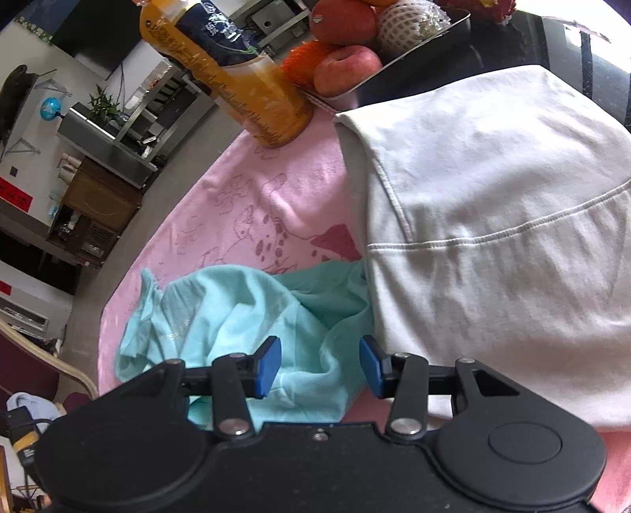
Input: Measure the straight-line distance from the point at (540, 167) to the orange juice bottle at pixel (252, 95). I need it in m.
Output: I get 0.305 m.
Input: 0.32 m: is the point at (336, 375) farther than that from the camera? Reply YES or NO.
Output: NO.
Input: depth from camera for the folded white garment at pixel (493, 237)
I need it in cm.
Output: Its depth is about 13.8 cm.
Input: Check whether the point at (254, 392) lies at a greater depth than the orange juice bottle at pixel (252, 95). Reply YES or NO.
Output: NO.
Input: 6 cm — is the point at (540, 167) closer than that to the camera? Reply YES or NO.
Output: NO.
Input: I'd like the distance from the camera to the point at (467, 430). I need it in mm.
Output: The depth is 52 mm.
